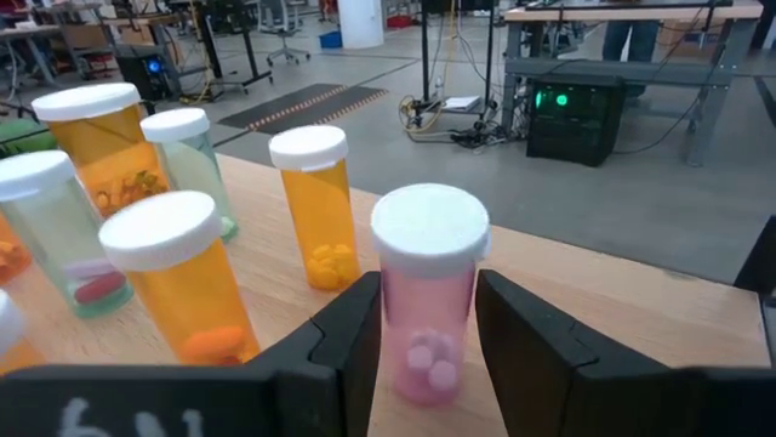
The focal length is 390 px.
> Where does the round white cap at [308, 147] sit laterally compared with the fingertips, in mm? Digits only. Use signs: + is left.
40
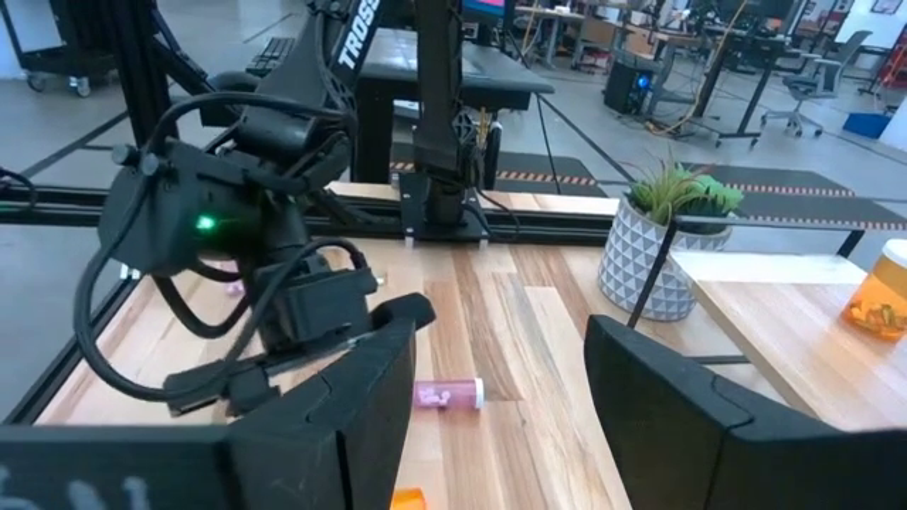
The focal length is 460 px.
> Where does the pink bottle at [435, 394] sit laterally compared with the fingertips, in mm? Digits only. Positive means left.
36
